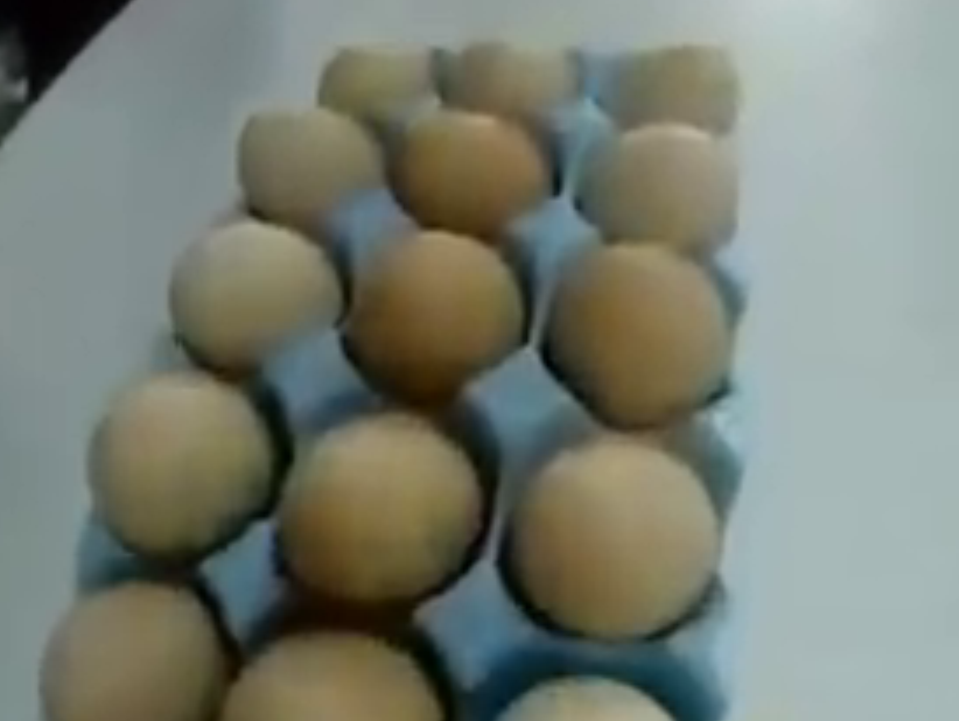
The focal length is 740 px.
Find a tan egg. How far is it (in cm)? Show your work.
Position in the image: (614, 533)
Endpoints: (569, 632), (660, 450)
Size in pixels = √((660 − 569)² + (632 − 450)²) = 203 px
True size ≈ 3.8 cm
Distance = focal length × true size ÷ size in pixels = 740 × 3.8 ÷ 203 = 13.9 cm
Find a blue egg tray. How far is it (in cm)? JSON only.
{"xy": [488, 645], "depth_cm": 13.1}
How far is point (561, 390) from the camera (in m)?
0.155
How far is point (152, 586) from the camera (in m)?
0.131
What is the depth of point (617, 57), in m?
0.233
